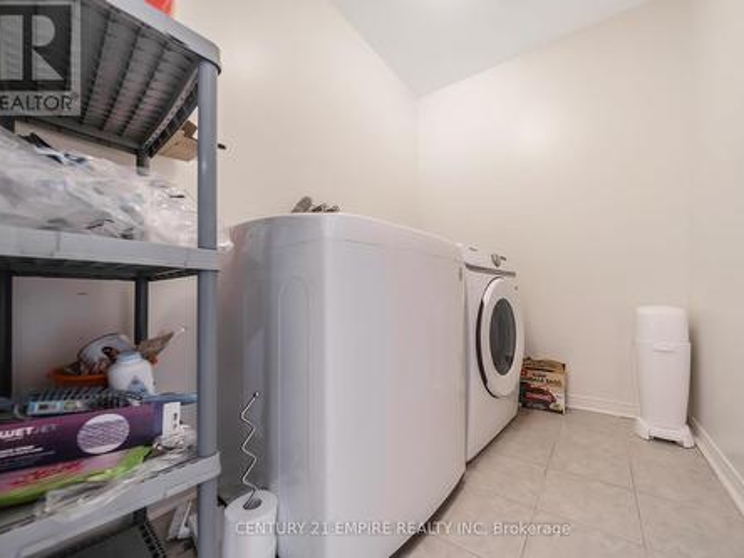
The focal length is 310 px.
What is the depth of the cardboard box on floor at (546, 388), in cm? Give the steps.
Edges: (544, 359), (544, 410)
Physical size ~ 29.2 cm
Apparent size = 410 - 359 = 51 px
Distance = focal length * physical size / apparent size = 310 * 29.2 / 51 = 177.5 cm
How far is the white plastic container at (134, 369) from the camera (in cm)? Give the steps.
Edges: (107, 374), (154, 374)
Physical size ~ 9.3 cm
Apparent size = 154 - 107 = 47 px
Distance = focal length * physical size / apparent size = 310 * 9.3 / 47 = 61.3 cm
